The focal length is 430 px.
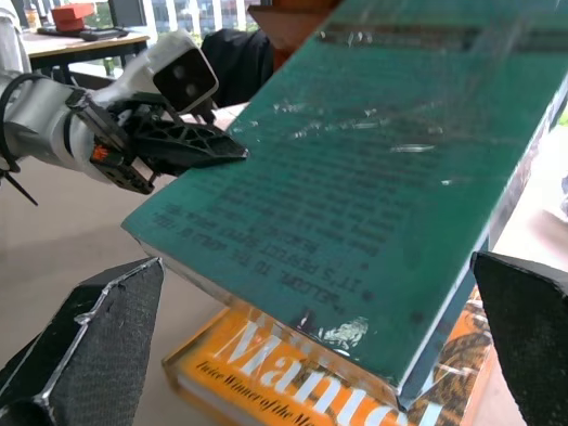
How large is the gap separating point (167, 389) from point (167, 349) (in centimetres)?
3.2

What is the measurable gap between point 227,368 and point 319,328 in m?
0.114

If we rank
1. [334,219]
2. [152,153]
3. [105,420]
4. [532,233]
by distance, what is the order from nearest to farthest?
[105,420] < [334,219] < [152,153] < [532,233]

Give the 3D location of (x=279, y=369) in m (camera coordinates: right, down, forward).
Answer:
(-0.003, 0.089, 0.241)

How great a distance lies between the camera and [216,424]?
0.225m

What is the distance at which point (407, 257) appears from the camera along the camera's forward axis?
0.160 m

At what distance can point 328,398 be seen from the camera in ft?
0.730

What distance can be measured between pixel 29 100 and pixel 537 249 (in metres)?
0.428

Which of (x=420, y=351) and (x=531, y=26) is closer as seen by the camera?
(x=420, y=351)

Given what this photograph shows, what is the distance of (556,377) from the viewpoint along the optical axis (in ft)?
0.231

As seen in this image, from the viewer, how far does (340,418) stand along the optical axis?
0.212m

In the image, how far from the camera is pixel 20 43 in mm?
998

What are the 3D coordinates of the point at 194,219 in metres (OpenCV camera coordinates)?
(-0.045, 0.003, 0.214)

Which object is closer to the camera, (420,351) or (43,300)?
(420,351)

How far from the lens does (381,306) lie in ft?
0.485

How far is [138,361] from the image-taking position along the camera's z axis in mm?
84

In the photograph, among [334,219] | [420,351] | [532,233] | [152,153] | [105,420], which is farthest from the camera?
[532,233]

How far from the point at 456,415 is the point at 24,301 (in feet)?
1.004

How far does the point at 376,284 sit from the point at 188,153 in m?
0.138

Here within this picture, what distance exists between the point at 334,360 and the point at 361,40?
0.697ft

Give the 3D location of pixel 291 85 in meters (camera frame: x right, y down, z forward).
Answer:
(0.004, -0.081, 0.273)

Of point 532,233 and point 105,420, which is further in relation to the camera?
point 532,233

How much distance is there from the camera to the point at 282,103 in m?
0.264
